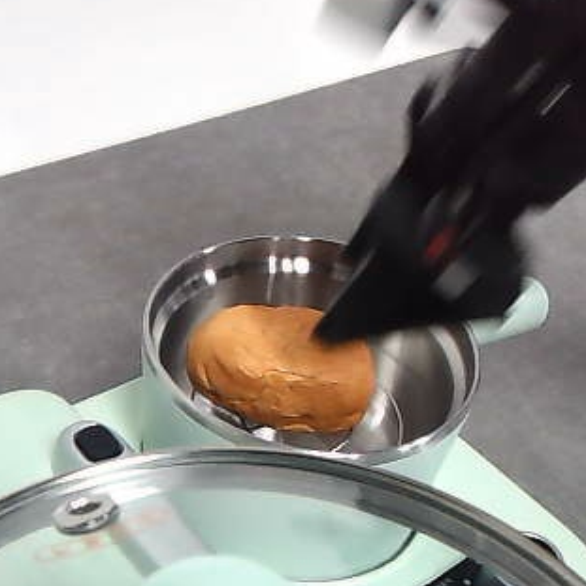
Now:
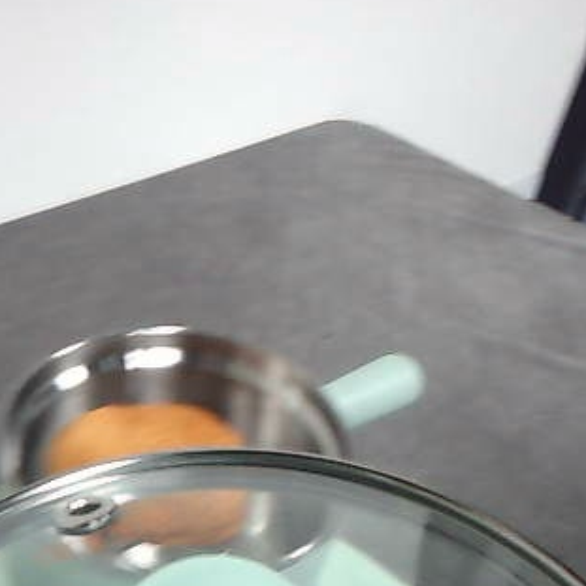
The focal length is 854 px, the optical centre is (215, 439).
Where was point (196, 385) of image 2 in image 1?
[330, 291]
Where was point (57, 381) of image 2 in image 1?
[200, 278]
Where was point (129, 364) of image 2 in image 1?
[266, 268]
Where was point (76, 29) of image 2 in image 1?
out of view
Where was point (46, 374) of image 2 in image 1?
[185, 274]
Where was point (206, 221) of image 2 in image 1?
[332, 145]
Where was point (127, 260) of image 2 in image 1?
[253, 181]
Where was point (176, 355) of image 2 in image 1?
[310, 264]
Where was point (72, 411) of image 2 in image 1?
[213, 308]
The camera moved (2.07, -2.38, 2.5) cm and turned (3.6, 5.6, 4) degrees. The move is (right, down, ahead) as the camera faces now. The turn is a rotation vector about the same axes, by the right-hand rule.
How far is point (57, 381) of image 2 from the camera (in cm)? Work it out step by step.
In image 1: (200, 278)
Lens distortion: small
Without the rotation = (200, 278) rotated by (-3.6, -5.6, -4) degrees = (107, 336)
Shift in x = 107 - 57 = 50 px
Pixels from centre = 107 - 215 = -108 px
Depth = (focal length * move right - pixels from centre * move ahead) / shift = (854 * 2.07 - (-108) * 2.5) / 50 = (1767.78 - (-270)) / 50 = 2037.78 / 50 = 40.8 cm
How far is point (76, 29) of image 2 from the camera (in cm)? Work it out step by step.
In image 1: out of view, so can't triangulate
Depth by eye: about 71.1 cm
